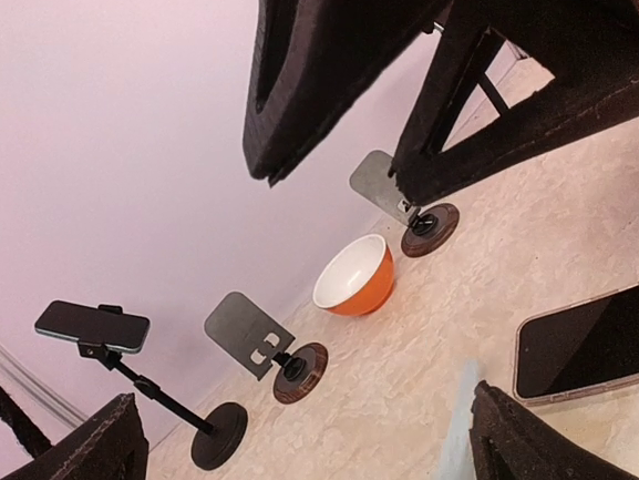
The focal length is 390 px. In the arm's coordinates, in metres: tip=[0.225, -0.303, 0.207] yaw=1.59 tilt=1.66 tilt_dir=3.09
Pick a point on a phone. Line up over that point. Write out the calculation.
Phone: pixel (69, 322)
Spot straight below the gripper: below the image
Error right in the image ≈ -0.337 m
Error up in the image ≈ 0.286 m
Image right, in the arm's axes = (cos(yaw), sin(yaw)) = (cos(1.59), sin(1.59)) = (-0.019, 1.000)
Image up, in the arm's axes = (-sin(yaw), cos(yaw)) = (-1.000, -0.019)
Move = error right · image right + error up · image up = -0.337 · (-0.019, 1.000) + 0.286 · (-1.000, -0.019) = (-0.280, -0.342) m
Goal = tip + move = (0.225, -0.303) + (-0.280, -0.342) = (-0.055, -0.645) m
Length of the move = √((-0.280)² + (-0.342)²) = 0.442 m
Lined up to begin with (within 0.02 m)? 0.442 ≥ 0.02, so no
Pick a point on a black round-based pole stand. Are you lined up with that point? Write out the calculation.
Black round-based pole stand: pixel (432, 227)
Spot straight below the gripper: below the image
Error right in the image ≈ 0.065 m
Error up in the image ≈ 0.390 m
Image right, in the arm's axes = (cos(yaw), sin(yaw)) = (cos(1.59), sin(1.59)) = (-0.019, 1.000)
Image up, in the arm's axes = (-sin(yaw), cos(yaw)) = (-1.000, -0.019)
Move = error right · image right + error up · image up = 0.065 · (-0.019, 1.000) + 0.390 · (-1.000, -0.019) = (-0.391, 0.058) m
Goal = tip + move = (0.225, -0.303) + (-0.391, 0.058) = (-0.166, -0.245) m
Length of the move = √((-0.391)² + 0.058²) = 0.395 m
Lined up (within 0.02 m)? 0.395 ≥ 0.02, so no
